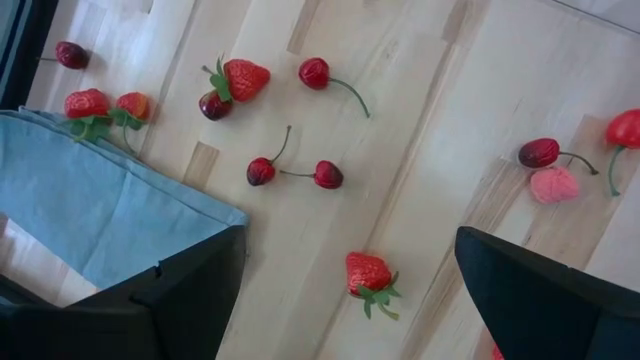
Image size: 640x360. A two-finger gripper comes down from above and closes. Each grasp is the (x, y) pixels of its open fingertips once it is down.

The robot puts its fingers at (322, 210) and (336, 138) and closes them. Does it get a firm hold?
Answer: Yes

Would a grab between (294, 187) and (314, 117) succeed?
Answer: No

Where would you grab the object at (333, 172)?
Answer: [[330, 201], [331, 147]]

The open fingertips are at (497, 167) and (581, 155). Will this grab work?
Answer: Yes

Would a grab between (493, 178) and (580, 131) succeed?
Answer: Yes

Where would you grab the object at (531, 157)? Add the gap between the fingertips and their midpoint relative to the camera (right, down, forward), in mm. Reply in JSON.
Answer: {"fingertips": [[513, 129], [569, 213]], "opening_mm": 68, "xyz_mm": [150, -8, 221]}

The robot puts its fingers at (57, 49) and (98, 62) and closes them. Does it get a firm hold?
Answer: Yes

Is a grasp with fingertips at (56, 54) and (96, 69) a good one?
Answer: Yes

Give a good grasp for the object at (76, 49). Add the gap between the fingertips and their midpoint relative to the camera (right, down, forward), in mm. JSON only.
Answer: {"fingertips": [[51, 55], [103, 62]], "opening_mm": 58, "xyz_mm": [-225, -114, 293]}

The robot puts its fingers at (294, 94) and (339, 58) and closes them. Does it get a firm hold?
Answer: Yes

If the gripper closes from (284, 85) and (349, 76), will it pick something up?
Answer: Yes

